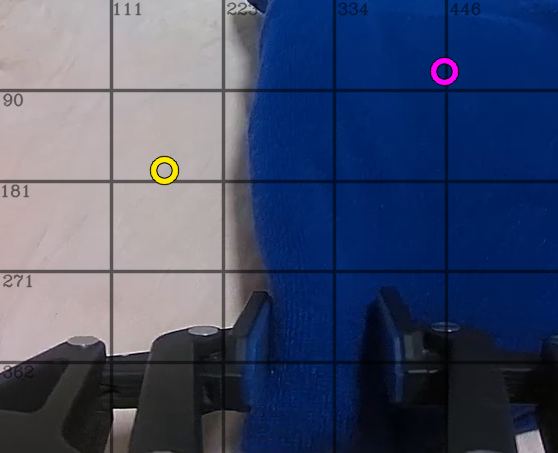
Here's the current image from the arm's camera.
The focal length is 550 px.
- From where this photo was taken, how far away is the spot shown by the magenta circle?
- 8.9 inches
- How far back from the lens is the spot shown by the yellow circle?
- 9.3 inches
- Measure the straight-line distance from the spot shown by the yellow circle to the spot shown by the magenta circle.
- 5.1 inches
